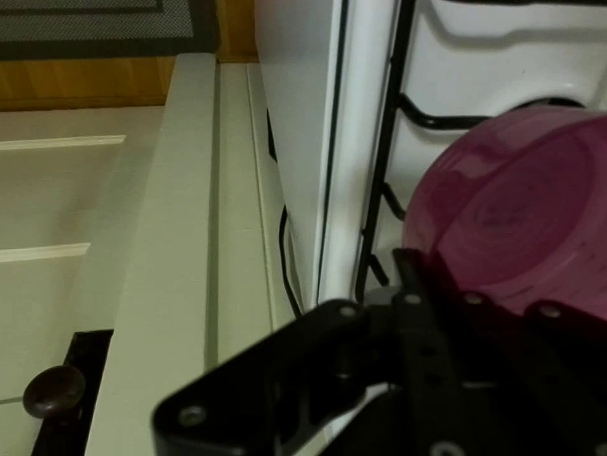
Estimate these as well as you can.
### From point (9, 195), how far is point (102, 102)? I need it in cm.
37.8 centimetres

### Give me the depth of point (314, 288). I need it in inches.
13.9 inches

